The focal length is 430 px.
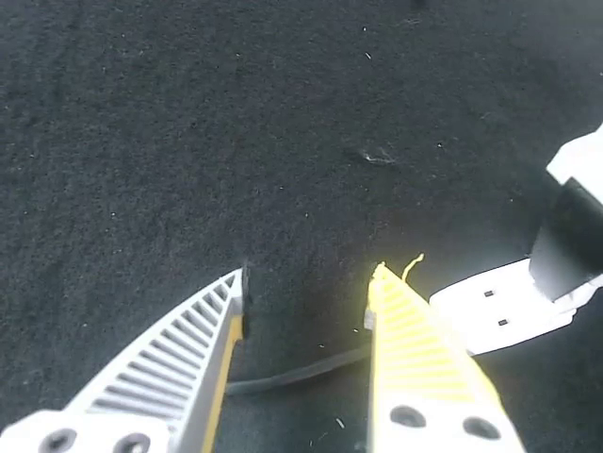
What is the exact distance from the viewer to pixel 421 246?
0.639ft

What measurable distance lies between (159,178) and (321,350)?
0.104 metres

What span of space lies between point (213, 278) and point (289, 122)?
3.58 inches

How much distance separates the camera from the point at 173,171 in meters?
0.199

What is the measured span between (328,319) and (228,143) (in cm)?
9.6

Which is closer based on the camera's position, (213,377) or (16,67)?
(213,377)

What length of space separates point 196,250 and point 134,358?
0.094 m

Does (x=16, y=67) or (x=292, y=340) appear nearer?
(x=292, y=340)

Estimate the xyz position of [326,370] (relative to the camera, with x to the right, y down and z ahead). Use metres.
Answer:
(0.014, 0.058, 0.167)

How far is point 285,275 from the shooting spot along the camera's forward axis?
0.182 meters

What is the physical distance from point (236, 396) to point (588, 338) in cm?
15.0

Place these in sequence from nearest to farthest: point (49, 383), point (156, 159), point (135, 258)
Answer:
point (49, 383), point (135, 258), point (156, 159)

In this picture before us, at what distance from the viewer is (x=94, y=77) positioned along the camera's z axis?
22.1 cm

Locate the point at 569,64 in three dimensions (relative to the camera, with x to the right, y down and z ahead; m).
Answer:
(0.170, -0.095, 0.262)

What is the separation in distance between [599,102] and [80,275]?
0.290 m

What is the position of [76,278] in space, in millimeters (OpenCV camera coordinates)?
(-86, 23, 173)

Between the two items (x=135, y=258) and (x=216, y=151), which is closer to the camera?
(x=135, y=258)

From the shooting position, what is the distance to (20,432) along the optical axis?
0.223ft

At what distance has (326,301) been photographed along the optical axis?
0.587 ft

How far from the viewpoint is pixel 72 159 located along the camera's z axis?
0.648 feet

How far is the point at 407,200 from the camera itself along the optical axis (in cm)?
20.5

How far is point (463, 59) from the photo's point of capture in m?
0.255

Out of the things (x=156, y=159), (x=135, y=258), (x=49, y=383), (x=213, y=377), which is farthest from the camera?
(x=156, y=159)
